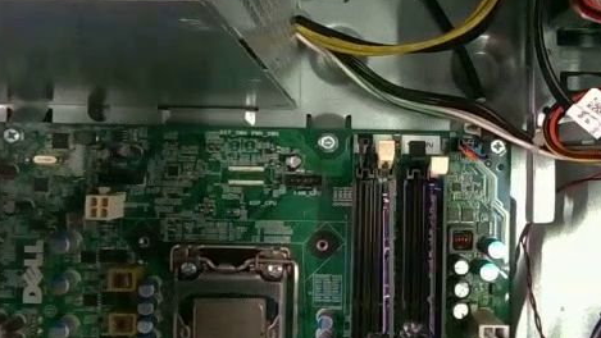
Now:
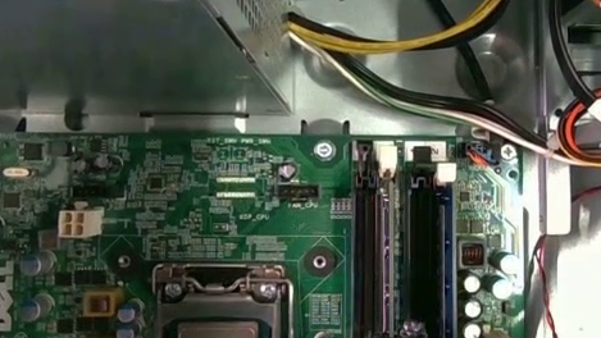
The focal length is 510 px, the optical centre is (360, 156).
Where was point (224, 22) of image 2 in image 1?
[245, 42]
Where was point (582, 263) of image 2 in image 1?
[564, 249]
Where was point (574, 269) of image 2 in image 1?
[557, 255]
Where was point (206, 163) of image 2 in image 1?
[219, 153]
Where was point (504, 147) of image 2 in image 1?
[494, 142]
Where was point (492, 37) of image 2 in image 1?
[486, 38]
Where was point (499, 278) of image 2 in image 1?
[486, 262]
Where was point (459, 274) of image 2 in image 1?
[449, 258]
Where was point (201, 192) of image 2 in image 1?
[214, 180]
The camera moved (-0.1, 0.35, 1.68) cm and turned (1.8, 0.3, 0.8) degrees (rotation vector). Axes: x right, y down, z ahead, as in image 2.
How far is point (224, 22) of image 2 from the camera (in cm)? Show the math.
In image 1: (245, 42)
Lens distortion: small
Without the rotation = (245, 42) rotated by (-1.8, -0.3, -0.8) degrees = (241, 60)
Parallax in y = 60 - 22 = 38 px
Pixels from centre = 60 - 156 = -96 px
Depth = (focal length * move down - pixels from centre * move ahead) / parallax = (510 * 0.35 - (-96) * 1.68) / 38 = (178.5 - (-161.28)) / 38 = 339.78 / 38 = 8.9 cm
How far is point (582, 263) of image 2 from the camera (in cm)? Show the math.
In image 1: (564, 249)
Lens distortion: small
Without the rotation = (564, 249) rotated by (-1.8, -0.3, -0.8) degrees = (564, 263)
Parallax in x = 564 - 582 = -18 px
Pixels from centre = 564 - 360 = 204 px
Depth = (focal length * move right - pixels from centre * move ahead) / parallax = (510 * (-0.1) - 204 * 1.68) / (-18) = (-51 - 342.72) / (-18) = -393.72 / (-18) = 21.9 cm
